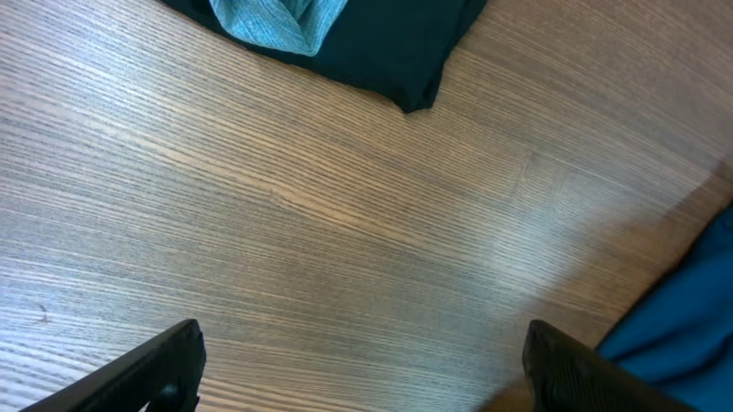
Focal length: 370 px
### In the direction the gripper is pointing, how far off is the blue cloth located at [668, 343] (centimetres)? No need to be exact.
16 cm

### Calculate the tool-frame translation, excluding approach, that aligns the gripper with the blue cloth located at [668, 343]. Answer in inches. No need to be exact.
Right by 10 in, down by 7 in

